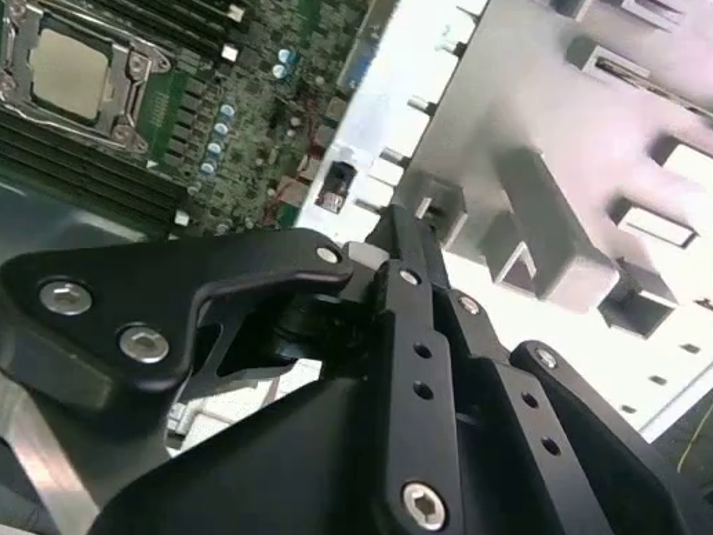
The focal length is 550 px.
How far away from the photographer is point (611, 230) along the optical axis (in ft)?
1.24

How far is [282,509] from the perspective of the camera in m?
0.07

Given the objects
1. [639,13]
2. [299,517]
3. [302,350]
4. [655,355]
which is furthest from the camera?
[655,355]

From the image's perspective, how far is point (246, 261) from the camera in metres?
0.10

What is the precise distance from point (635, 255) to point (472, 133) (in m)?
0.15

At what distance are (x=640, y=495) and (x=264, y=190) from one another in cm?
30.6

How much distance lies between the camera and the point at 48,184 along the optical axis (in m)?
0.37

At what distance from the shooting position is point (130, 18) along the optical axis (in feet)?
1.02

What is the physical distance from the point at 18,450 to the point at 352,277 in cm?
7.0

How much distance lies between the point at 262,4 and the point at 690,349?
41.6cm

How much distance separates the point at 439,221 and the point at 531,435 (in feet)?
0.93

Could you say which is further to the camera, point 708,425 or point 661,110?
point 708,425

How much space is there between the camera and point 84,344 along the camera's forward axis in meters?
0.07

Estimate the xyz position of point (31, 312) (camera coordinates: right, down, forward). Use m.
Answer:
(-0.042, 0.006, 0.071)

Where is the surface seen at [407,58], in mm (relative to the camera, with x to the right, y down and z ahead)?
(16, -66, 172)

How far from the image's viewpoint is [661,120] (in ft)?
1.10

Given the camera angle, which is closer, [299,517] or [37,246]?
[299,517]

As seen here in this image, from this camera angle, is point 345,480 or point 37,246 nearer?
point 345,480

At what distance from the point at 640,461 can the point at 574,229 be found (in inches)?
7.01

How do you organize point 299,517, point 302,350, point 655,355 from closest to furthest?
point 299,517
point 302,350
point 655,355

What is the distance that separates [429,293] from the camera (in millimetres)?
123

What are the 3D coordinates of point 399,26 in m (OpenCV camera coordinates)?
(0.013, -0.074, 0.167)

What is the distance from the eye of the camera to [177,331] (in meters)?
0.08
